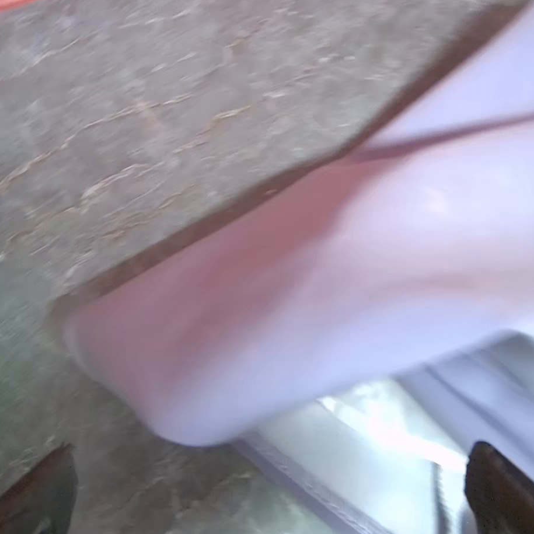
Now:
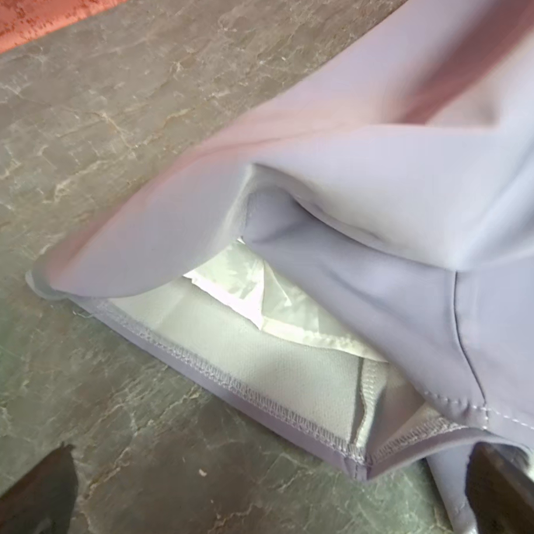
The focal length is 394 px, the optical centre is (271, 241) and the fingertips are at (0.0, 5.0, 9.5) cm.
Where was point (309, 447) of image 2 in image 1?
out of view
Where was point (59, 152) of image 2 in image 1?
[88, 147]
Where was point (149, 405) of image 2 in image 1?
[193, 482]
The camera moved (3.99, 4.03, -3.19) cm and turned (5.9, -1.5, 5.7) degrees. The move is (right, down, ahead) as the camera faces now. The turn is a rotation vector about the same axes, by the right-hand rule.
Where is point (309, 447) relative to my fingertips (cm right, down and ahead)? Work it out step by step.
Match in image 1: out of view, so can't triangulate
Depth ≈ 16.8 cm
Right of the camera ≈ 1.6 cm
Down from the camera ≈ 8.2 cm
From the fingertips = (right, down, depth) - fingertips = (1.6, 8.2, 16.8) - (0.0, 5.0, 9.5) = (1.6, 3.2, 7.3) cm
Would closing now pinch that exact spot? no
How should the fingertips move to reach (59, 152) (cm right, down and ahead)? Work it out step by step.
Match in image 1: (88, 147)
Lens distortion: small
Without the rotation = (88, 147) rotated by (-5.9, 1.5, -5.7) degrees = (97, 207)
Shift in y = 207 - 152 = 55 px
Pixels from centre = 207 - 241 = -34 px
Depth = (focal length * move down - pixels from centre * move ahead) / shift = (394 * 4.03 - (-34) * (-3.19)) / 55 = (1587.82 - 108.46) / 55 = 1479.36 / 55 = 26.9 cm
Right of the camera ≈ -14.5 cm
Down from the camera ≈ -5.7 cm
From the fingertips = (right, down, depth) - fingertips = (-14.5, -5.7, 26.9) - (0.0, 5.0, 9.5) = (-14.5, -10.7, 17.4) cm
Would closing now pinch that exact spot? no
